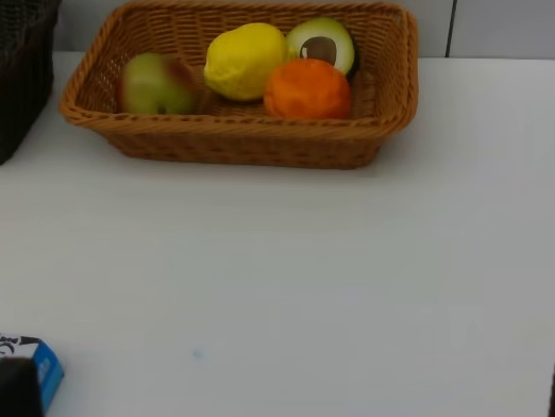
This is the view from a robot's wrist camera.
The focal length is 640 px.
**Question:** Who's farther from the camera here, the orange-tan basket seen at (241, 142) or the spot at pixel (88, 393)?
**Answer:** the orange-tan basket seen at (241, 142)

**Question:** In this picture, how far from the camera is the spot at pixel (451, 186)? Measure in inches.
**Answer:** around 21.0 inches

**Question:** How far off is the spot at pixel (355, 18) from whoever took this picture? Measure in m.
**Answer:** around 0.625 meters

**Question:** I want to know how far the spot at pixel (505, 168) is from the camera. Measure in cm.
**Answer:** around 54.4 centimeters

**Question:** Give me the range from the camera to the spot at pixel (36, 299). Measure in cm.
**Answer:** around 47.4 centimeters

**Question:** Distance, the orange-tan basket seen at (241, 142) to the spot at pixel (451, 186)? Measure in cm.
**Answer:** around 17.7 centimeters

